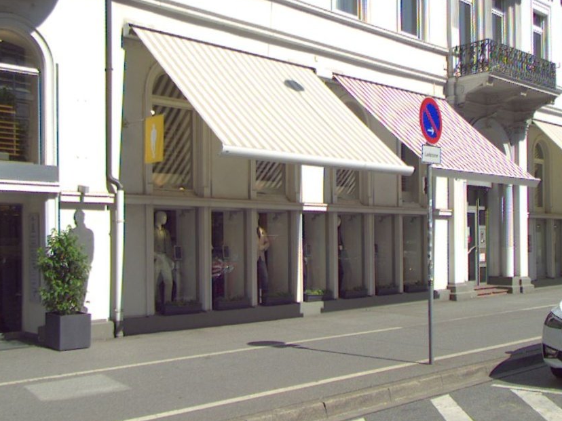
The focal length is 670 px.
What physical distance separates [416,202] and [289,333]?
7033 millimetres

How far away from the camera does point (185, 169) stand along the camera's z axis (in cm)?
1270

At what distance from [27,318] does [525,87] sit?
14.2 meters

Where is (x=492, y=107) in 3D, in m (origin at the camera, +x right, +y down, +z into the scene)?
(5.82, -2.74, 19.17)

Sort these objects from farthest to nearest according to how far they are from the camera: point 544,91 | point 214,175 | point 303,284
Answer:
point 544,91, point 303,284, point 214,175

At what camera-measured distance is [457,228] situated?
17.8 meters

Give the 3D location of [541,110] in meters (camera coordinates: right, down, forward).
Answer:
(8.07, -3.00, 21.68)

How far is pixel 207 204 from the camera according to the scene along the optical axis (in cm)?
1210

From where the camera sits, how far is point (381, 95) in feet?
48.8

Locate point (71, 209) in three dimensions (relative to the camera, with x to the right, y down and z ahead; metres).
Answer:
(-3.24, -0.01, 10.23)

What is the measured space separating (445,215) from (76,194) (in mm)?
10477

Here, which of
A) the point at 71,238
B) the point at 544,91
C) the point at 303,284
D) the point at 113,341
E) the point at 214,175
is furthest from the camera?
the point at 544,91

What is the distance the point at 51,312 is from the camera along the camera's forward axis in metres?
9.71

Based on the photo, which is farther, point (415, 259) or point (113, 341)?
point (415, 259)

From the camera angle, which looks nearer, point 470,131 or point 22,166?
point 22,166

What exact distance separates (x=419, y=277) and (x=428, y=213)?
158 cm

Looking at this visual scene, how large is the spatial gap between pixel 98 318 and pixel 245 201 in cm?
365

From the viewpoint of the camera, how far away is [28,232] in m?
10.5

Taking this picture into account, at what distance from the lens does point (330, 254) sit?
1466 centimetres

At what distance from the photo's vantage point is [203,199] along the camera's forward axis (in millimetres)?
12053

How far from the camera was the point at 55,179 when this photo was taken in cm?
997

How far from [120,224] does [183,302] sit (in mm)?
1916

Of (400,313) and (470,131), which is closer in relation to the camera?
(400,313)
